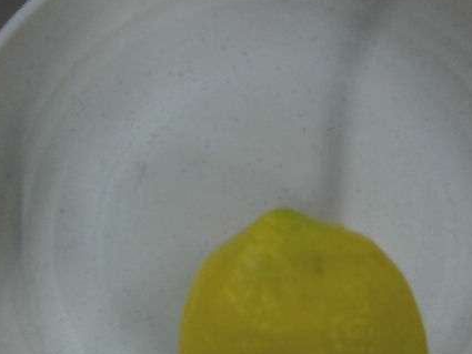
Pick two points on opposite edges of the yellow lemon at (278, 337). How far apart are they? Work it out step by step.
Real size ≈ 7.0 cm
Opposite edges: (181, 337), (424, 337)
Apparent size = 424 − 181 = 243 px
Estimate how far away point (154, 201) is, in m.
0.16
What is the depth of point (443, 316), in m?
0.17
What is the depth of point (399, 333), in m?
0.13
